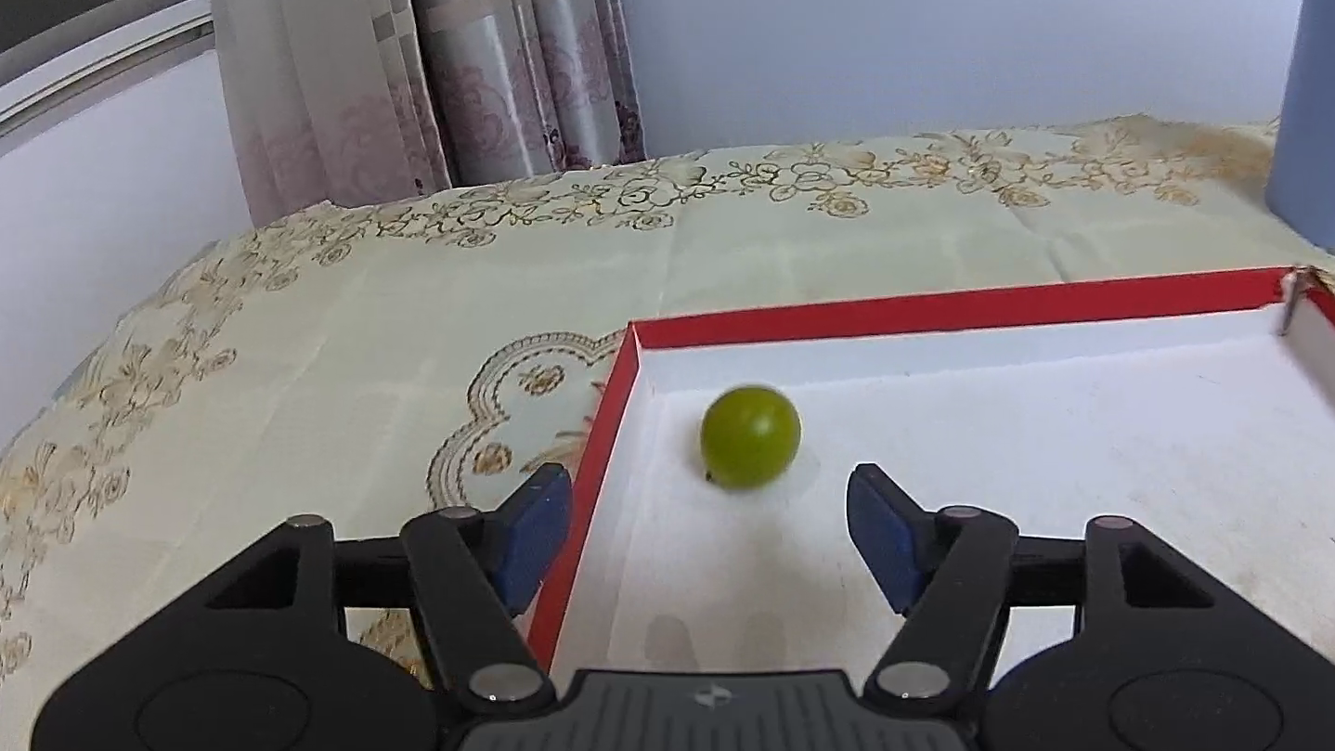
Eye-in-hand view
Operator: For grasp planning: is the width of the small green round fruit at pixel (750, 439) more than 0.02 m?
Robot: Yes
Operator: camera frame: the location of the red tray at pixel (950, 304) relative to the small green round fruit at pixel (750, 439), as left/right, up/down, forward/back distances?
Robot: Right 0.083 m, up 0.044 m and forward 0.047 m
